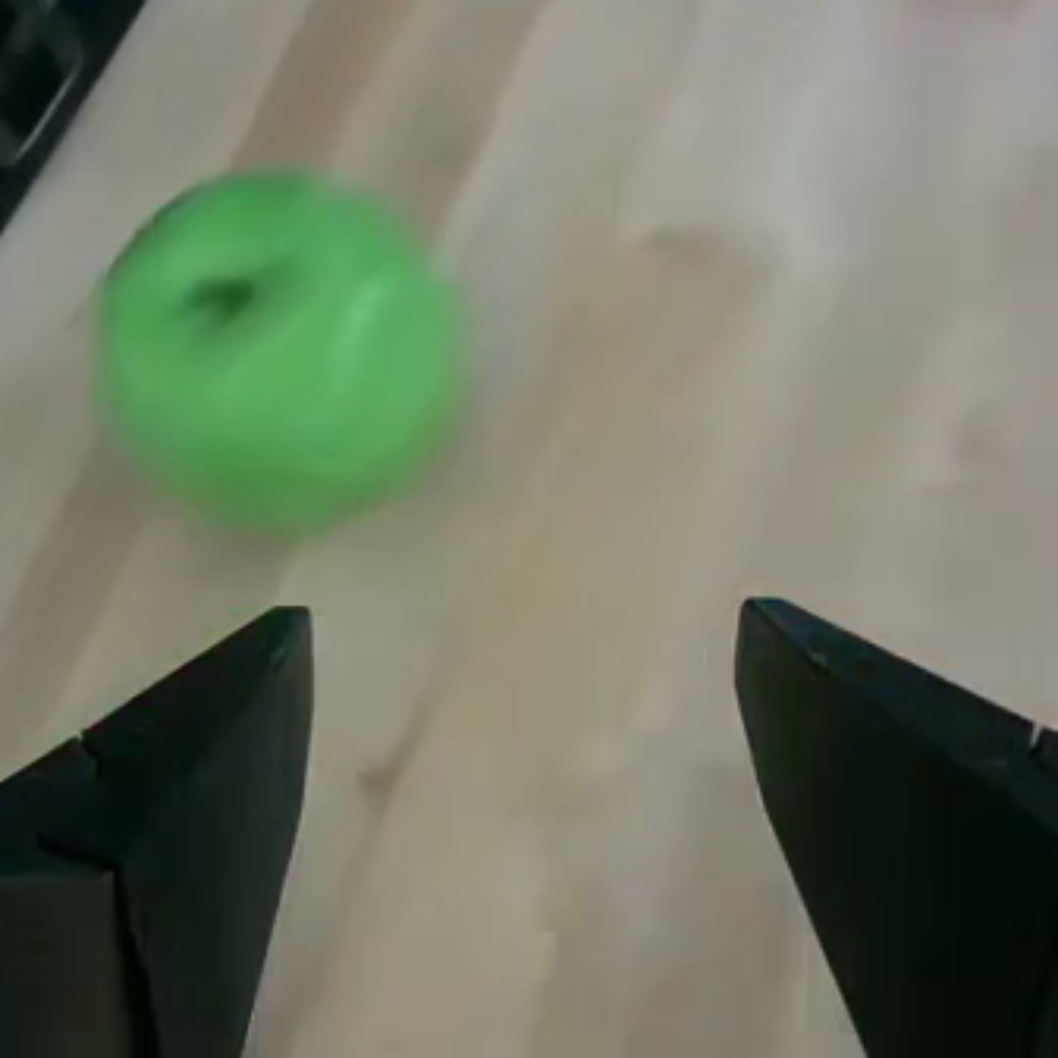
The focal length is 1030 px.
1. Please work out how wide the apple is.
It's about 7 centimetres across.
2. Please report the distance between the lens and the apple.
The camera is 20 centimetres from the apple.
